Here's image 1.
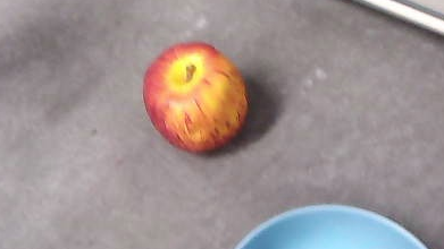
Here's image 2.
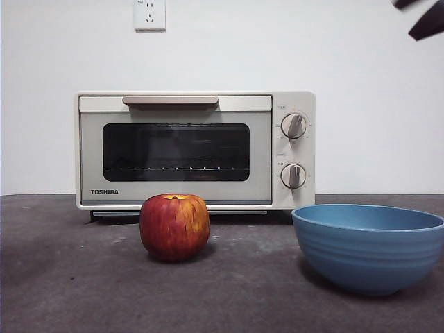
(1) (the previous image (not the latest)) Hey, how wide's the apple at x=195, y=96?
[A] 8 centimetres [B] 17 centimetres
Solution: A
